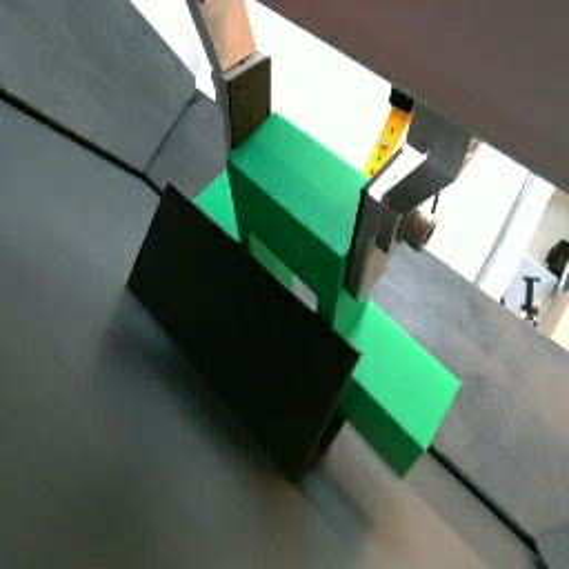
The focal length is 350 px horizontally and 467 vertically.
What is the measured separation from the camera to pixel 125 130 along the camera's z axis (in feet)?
1.56

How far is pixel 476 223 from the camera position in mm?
512

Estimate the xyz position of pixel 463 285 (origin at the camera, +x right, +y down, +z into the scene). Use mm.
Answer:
(236, -1, 439)

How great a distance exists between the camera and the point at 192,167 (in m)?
0.52

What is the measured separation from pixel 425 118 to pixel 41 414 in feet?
0.38

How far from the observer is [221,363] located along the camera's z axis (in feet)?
0.53

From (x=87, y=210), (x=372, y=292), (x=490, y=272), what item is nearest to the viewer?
(x=87, y=210)

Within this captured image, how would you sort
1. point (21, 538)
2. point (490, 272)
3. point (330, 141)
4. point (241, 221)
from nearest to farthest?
point (21, 538), point (241, 221), point (490, 272), point (330, 141)

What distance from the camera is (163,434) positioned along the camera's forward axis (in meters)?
0.12

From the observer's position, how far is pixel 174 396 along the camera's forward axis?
0.449ft

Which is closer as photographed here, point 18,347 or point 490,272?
point 18,347

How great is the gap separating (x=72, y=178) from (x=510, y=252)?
54.3 centimetres

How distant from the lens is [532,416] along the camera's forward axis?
0.35m

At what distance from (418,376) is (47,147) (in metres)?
0.33

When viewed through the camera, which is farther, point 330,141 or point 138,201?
point 330,141

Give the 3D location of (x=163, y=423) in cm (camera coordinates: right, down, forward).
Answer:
(-3.9, 3.5, 11.9)

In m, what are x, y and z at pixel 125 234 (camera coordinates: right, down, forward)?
(-0.112, -0.029, 0.256)

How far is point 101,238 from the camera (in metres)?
0.22

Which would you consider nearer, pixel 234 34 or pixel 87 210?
pixel 234 34

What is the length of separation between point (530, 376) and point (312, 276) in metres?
0.36

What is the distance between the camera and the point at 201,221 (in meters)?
0.17

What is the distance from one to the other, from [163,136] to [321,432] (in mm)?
508

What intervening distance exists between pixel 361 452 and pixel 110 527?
0.554ft
